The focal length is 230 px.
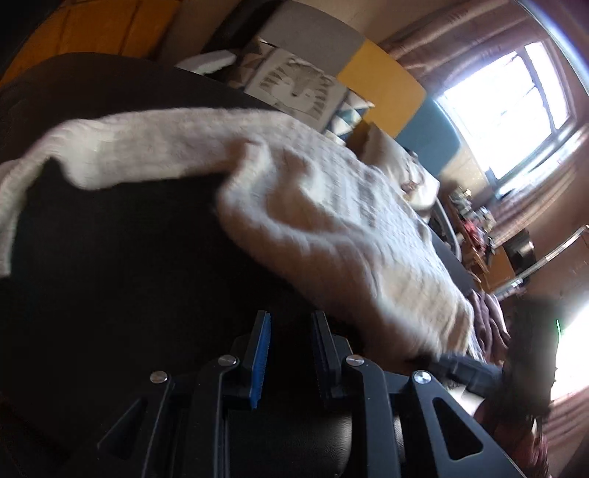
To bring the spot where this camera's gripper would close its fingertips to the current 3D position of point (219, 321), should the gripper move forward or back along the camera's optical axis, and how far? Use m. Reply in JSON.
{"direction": "forward", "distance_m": 0.030}

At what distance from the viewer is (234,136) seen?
0.25 m

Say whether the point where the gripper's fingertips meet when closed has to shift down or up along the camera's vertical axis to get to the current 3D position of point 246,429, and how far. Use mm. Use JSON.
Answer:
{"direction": "down", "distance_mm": 91}

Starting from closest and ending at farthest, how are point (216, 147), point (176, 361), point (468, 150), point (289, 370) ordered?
point (176, 361) → point (289, 370) → point (216, 147) → point (468, 150)

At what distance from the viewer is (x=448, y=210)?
49.31 inches

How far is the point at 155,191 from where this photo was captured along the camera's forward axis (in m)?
0.18

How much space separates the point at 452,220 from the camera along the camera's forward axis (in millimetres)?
1207

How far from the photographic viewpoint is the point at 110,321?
115 mm

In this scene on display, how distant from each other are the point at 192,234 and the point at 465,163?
1.74m

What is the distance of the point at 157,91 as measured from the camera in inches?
9.87

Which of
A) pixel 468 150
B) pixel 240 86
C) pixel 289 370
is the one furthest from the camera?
pixel 468 150

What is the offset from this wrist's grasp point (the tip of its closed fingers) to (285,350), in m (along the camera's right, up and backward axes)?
(-0.004, -0.043, -0.046)

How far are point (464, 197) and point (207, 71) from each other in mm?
1615

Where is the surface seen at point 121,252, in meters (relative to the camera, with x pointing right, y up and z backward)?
(-0.133, 0.003, -0.140)

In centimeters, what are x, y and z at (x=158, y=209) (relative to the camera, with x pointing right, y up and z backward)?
(-11.9, 4.2, -17.5)

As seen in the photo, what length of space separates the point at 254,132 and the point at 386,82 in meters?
0.82

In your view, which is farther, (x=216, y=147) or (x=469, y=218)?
(x=469, y=218)

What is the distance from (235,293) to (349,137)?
868 millimetres

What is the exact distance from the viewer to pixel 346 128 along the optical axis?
0.74 m

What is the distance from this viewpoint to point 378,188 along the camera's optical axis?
1.283ft

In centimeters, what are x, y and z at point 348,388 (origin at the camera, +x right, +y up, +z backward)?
(2.0, -4.6, -6.8)

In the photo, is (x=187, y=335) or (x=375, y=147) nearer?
(x=187, y=335)

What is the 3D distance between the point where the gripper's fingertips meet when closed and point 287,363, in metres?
0.07

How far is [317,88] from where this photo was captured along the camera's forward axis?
0.64m

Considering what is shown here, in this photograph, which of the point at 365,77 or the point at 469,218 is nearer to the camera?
the point at 365,77

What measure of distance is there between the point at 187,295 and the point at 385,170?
86.7cm

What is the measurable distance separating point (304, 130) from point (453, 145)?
1.05 metres
